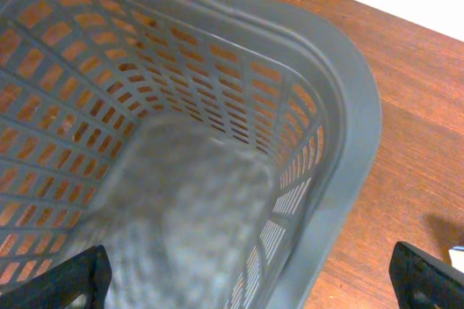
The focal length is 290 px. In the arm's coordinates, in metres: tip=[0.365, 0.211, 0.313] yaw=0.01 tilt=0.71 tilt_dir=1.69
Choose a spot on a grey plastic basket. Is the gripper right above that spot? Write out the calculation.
Grey plastic basket: pixel (86, 65)
Going straight down, the gripper lands at: (271, 237)
Error right in the picture ≈ -0.189 m
Error up in the picture ≈ 0.177 m
Picture right, in the arm's axes = (cos(yaw), sin(yaw)) = (cos(0.01), sin(0.01)) = (1.000, 0.010)
Picture up, in the arm's axes = (-sin(yaw), cos(yaw)) = (-0.010, 1.000)
Move = error right · picture right + error up · picture up = -0.189 · (1.000, 0.010) + 0.177 · (-0.010, 1.000) = (-0.191, 0.175) m
New position = tip + move = (0.365, 0.211) + (-0.191, 0.175) = (0.174, 0.386) m
Length of the move = √((-0.191)² + 0.175²) = 0.259 m
Lined up (within 0.02 m)? 0.259 ≥ 0.02, so no
